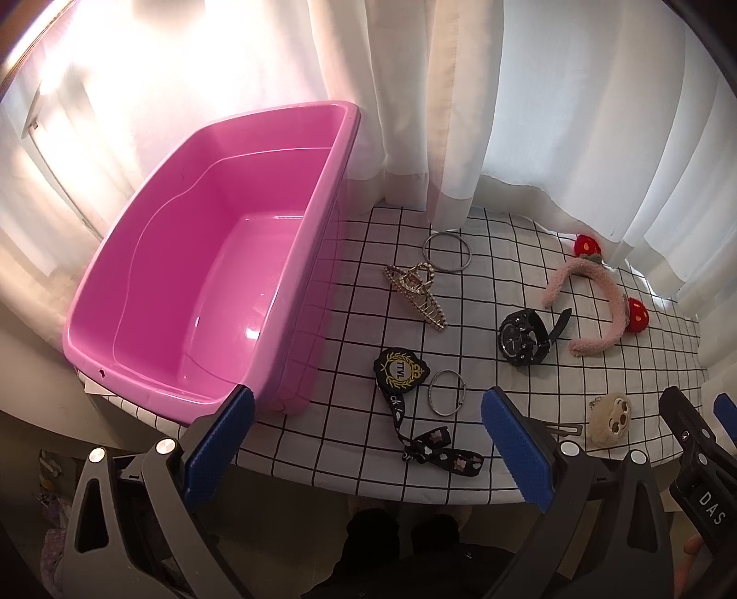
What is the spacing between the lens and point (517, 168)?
34.8 cm

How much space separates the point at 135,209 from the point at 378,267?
0.33 meters

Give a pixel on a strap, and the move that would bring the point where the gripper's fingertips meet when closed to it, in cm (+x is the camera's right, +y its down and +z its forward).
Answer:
(400, 372), offset (3.7, 3.7, 18.6)

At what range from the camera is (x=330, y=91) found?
0.27 metres

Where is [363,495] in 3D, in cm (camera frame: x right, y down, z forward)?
(-0.5, 19.7, 25.4)

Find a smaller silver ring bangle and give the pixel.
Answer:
[447, 391]

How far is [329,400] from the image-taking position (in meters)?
0.31

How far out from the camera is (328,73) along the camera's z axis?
24.2cm

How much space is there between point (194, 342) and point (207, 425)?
12.93 inches

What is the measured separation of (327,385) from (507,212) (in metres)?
0.41

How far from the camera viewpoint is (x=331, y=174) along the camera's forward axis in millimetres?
202

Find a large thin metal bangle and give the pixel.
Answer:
[447,252]

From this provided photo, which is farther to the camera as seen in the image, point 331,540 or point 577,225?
point 331,540

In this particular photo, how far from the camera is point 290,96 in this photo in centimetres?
28.1

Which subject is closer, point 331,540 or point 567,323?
point 567,323

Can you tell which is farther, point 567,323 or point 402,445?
point 567,323

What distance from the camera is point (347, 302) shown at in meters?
0.37

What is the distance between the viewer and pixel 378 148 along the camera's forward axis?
341 mm

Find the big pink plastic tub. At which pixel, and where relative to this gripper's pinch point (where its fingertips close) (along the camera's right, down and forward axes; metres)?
(152, 258), offset (-0.265, -0.098, 0.139)

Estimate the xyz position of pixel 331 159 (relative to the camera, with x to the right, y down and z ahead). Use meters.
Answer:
(-0.030, -0.125, 0.211)

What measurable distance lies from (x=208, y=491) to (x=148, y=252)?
319mm
